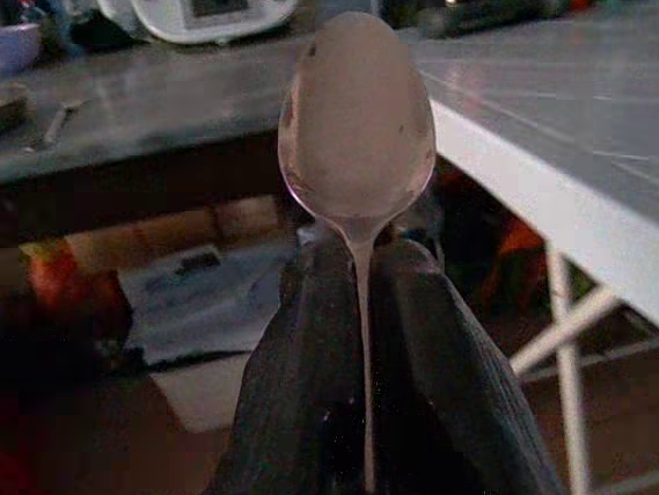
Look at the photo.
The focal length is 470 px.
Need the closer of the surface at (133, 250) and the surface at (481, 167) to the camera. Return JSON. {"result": "surface at (481, 167)"}
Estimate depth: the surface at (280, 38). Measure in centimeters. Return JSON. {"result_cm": 74.0}
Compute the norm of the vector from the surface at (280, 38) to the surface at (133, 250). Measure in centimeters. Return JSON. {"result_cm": 54.6}
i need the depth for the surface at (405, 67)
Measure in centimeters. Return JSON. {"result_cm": 12.0}
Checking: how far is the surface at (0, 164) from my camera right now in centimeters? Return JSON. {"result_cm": 40.3}
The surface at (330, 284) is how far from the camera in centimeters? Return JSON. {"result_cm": 7.6}
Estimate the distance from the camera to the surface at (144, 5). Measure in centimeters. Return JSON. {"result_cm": 72.6}
